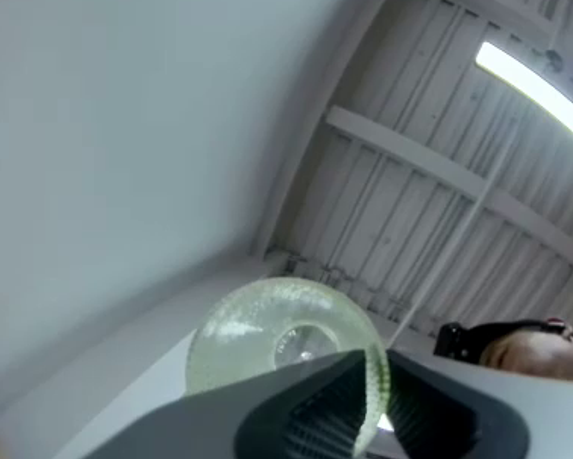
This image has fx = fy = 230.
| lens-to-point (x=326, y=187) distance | 6.3 feet. |
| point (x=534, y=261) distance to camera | 4.1 feet. |
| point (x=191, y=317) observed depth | 3.8 feet. |
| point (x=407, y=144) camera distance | 4.5 feet. |
